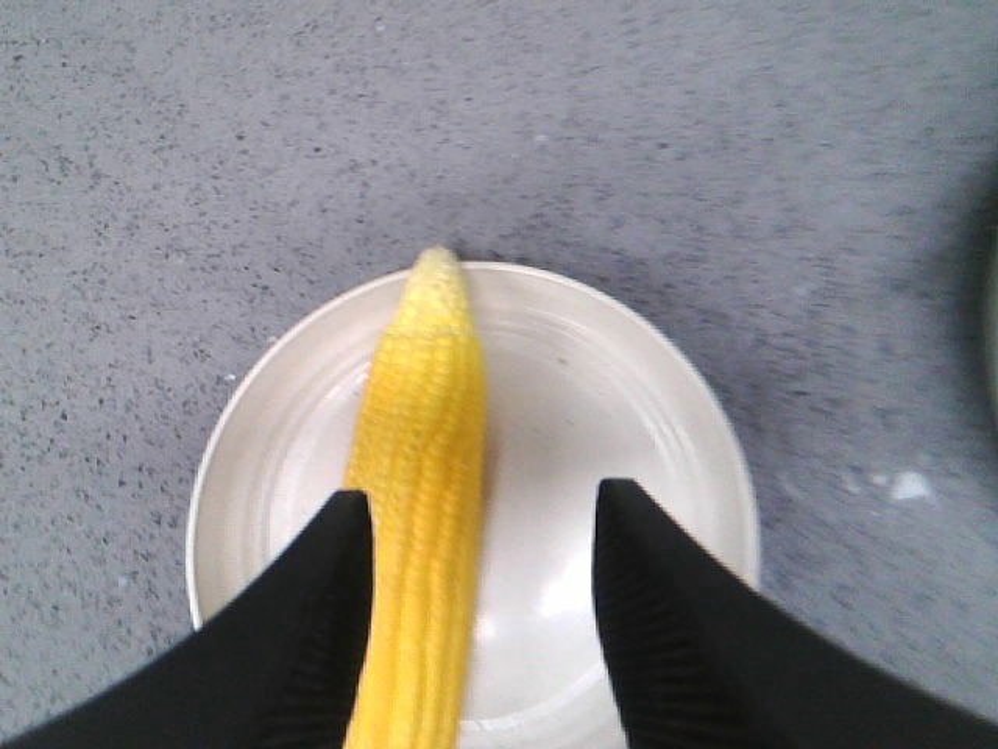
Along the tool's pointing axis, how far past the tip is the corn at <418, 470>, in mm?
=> 109 mm
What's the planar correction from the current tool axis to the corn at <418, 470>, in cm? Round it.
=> left 2 cm / down 5 cm
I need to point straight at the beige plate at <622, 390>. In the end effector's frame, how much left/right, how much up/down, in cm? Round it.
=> right 5 cm / down 4 cm
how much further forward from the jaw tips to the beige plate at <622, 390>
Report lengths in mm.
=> 152 mm
